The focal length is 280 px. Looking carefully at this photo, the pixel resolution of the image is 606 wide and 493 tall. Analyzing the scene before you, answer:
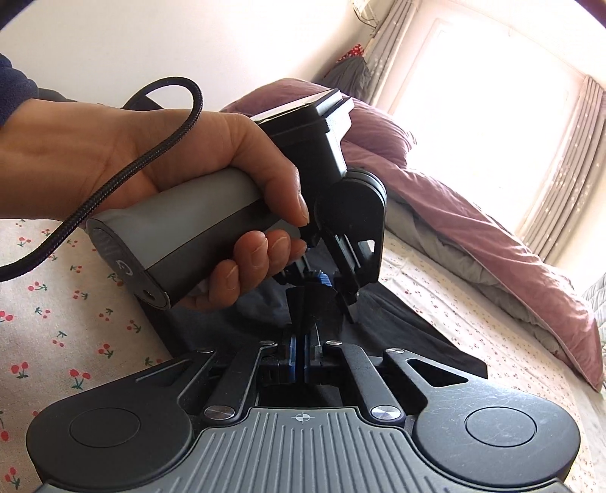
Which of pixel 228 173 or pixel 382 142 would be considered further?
pixel 382 142

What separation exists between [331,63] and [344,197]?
2465 millimetres

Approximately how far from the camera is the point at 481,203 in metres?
2.06

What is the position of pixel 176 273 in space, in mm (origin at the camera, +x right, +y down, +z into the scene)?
(-51, 4, 104)

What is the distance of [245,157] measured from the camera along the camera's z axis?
0.13 meters

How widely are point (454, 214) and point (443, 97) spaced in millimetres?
2056

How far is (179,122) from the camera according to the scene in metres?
0.11

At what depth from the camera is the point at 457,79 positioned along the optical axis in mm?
1863

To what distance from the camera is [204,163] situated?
11.9 cm

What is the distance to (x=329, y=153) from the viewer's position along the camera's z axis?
5.43 inches

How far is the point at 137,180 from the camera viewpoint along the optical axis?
0.10 m

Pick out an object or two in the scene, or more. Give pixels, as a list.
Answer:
- black cable [113, 189]
- pants [404, 328]

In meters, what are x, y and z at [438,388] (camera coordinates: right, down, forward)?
(0.034, 0.032, 0.062)

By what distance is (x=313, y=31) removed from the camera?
62.40 inches

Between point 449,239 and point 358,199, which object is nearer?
point 358,199

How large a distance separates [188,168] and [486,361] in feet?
1.50

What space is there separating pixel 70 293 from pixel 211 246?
0.458 feet

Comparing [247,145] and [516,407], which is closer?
[516,407]
